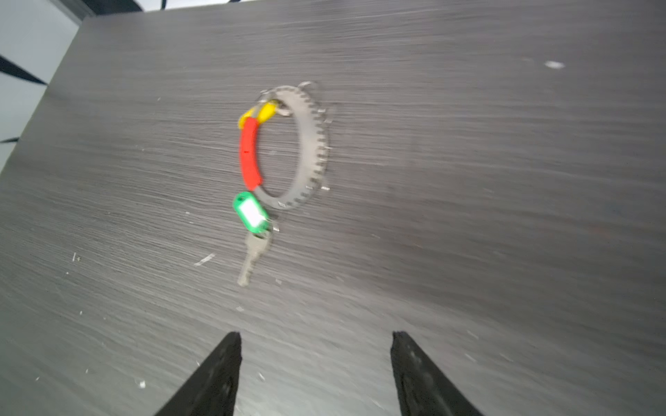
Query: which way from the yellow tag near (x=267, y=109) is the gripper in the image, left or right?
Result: right
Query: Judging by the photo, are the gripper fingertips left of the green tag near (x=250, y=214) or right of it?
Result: right
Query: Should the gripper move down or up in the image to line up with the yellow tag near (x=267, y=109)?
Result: up
